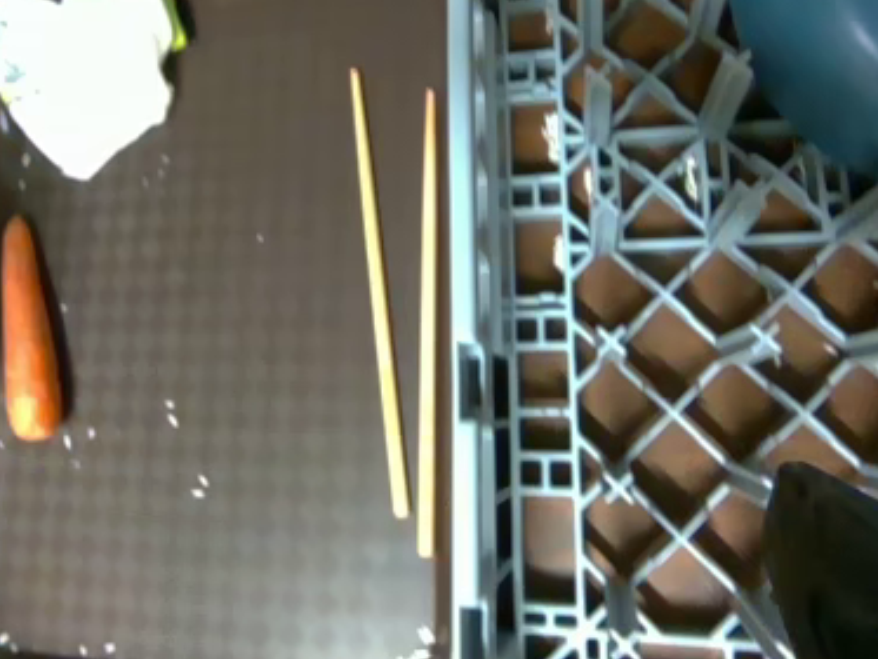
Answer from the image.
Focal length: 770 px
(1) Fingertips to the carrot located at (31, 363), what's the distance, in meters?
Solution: Approximately 0.388m.
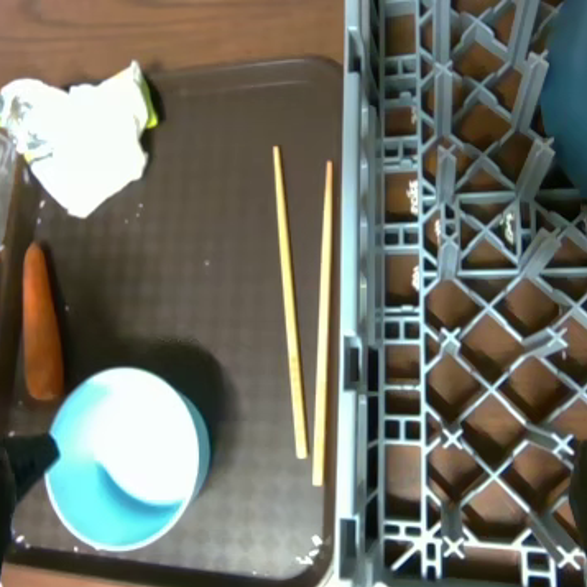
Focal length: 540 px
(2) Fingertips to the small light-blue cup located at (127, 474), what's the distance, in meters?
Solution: Approximately 0.354m.
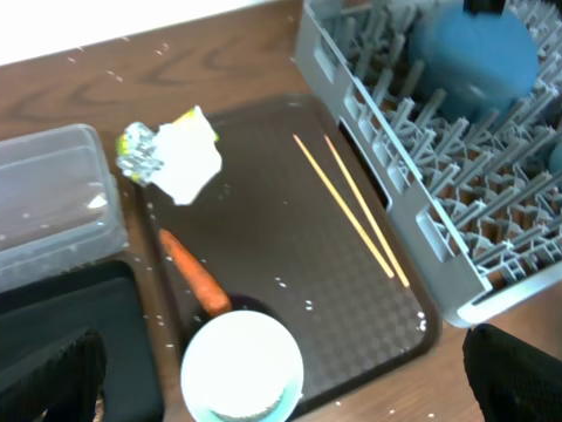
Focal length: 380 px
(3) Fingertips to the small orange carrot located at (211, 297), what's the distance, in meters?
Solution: Approximately 0.344m.
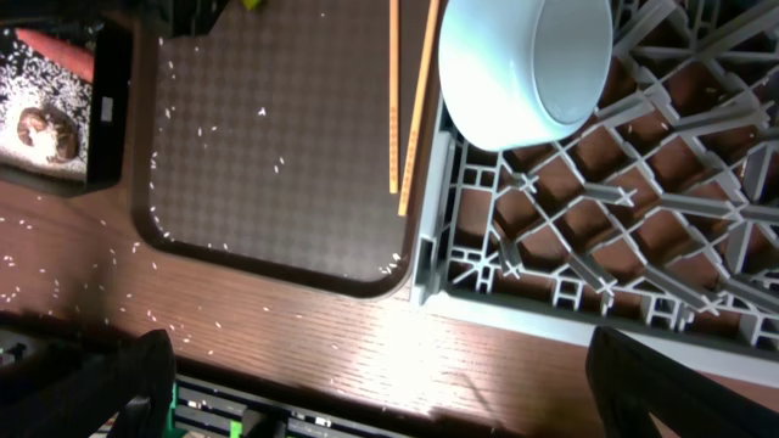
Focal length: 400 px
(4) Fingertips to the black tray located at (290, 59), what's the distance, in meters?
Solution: Approximately 0.324m.
